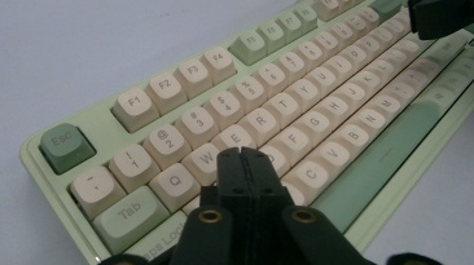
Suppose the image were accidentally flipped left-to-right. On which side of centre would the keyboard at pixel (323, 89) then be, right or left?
left
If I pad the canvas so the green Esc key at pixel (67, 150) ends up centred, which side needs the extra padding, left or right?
left
